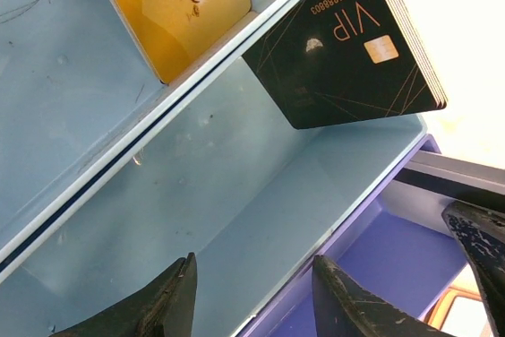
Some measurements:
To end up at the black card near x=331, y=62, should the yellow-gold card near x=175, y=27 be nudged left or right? right
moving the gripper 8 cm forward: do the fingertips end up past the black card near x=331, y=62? yes
